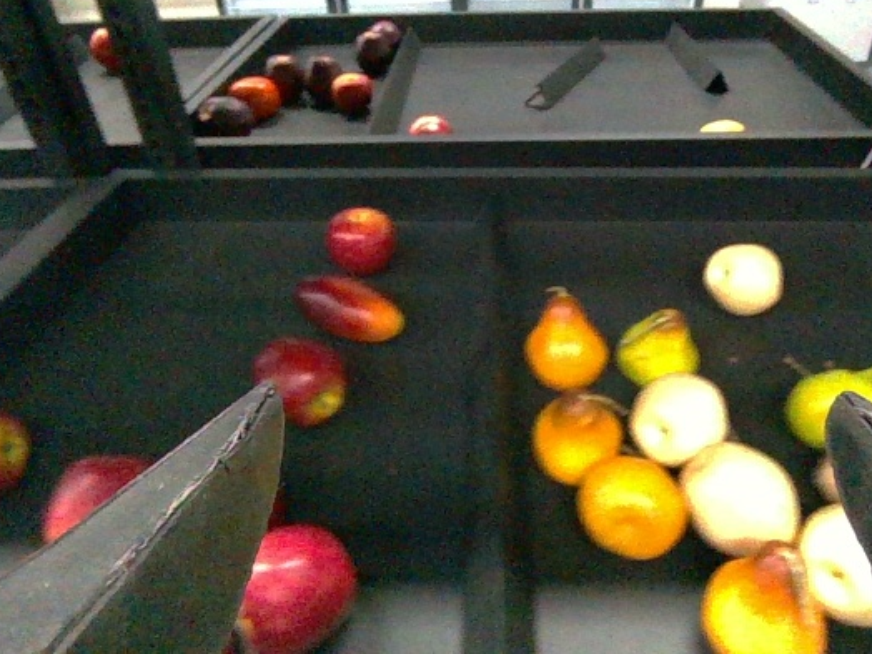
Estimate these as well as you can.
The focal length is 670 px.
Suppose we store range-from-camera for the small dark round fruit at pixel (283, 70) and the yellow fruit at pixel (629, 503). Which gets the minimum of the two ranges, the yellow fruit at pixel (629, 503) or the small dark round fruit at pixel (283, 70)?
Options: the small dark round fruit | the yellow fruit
the yellow fruit
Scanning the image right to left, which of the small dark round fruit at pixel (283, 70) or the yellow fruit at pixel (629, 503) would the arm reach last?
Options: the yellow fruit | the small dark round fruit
the small dark round fruit
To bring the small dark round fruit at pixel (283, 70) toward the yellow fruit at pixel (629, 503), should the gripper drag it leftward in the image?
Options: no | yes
no
